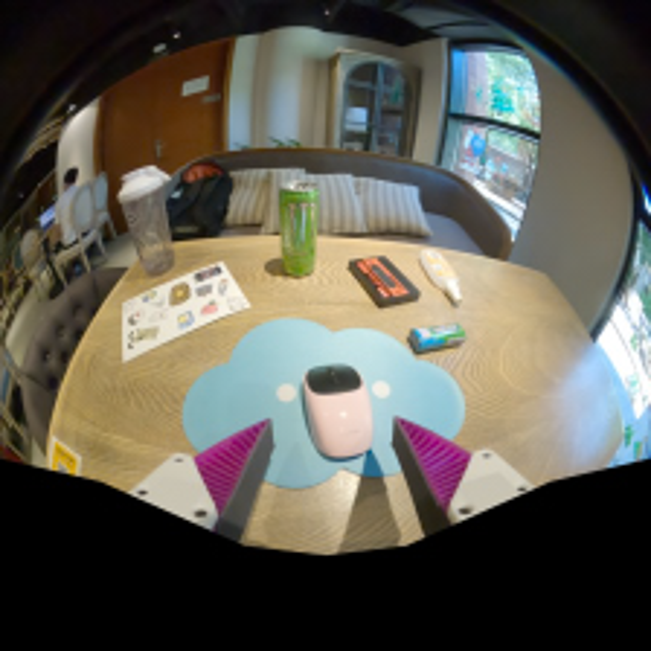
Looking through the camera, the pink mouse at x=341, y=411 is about 9 inches away.
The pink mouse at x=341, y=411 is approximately 2 inches in width.
